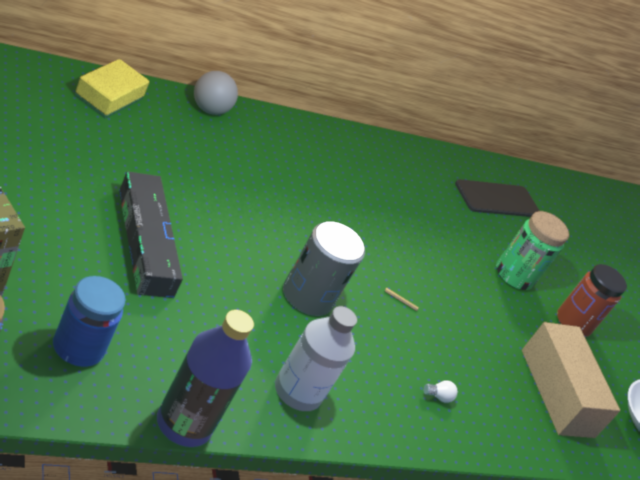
Q: What's the difference between how far the jar at [532, 250] is and how far the can at [323, 268] is from the camera?
A: About 0.8 ft further away.
Q: distance from camera to the bottle at [207, 381]?
A: It's about 3.8 ft away.
Q: How far back from the lens is the spot at pixel [520, 235]?
A: Somewhere near 5.5 ft.
